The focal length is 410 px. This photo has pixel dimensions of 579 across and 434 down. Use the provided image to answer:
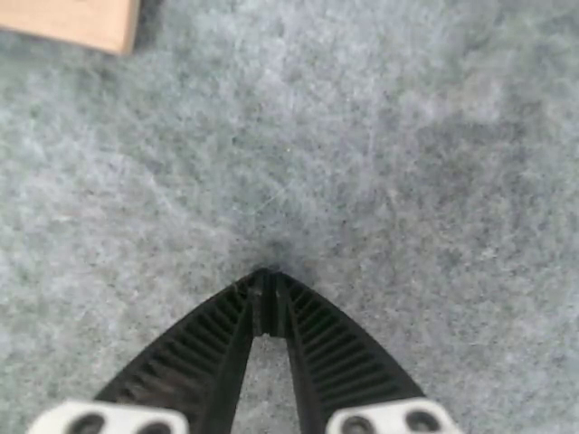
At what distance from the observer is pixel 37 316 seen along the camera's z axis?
11.5cm

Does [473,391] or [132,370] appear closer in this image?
[132,370]

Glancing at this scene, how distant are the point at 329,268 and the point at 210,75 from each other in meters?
0.062

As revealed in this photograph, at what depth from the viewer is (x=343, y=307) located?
124mm

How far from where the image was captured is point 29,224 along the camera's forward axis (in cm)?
10.8

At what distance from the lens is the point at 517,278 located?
127mm

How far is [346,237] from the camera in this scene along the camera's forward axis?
0.387ft

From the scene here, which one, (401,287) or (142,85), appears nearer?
(142,85)

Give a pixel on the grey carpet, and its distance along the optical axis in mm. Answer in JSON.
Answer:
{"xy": [408, 136], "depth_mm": 112}

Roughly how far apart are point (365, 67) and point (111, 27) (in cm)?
6.2

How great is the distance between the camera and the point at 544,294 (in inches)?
5.10

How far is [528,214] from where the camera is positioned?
0.122 meters

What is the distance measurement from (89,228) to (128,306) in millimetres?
25

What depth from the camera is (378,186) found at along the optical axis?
0.115 meters

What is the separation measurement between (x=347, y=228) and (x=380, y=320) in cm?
3.2

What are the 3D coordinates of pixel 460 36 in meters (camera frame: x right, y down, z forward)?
(0.043, -0.048, 0.108)

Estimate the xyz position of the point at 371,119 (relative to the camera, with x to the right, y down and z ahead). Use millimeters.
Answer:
(20, -27, 111)

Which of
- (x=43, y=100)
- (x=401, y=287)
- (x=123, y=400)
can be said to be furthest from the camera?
(x=401, y=287)
